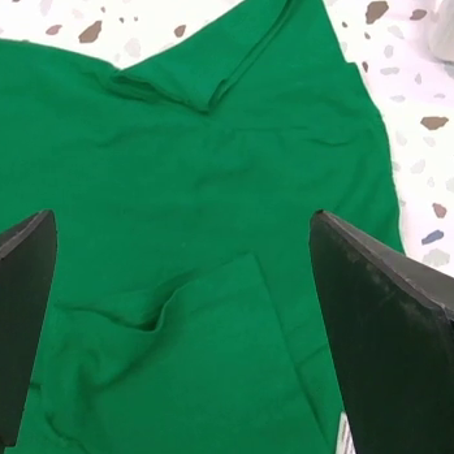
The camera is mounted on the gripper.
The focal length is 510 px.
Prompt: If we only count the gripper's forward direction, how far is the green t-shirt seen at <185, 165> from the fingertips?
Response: That'd be 15.5 cm.

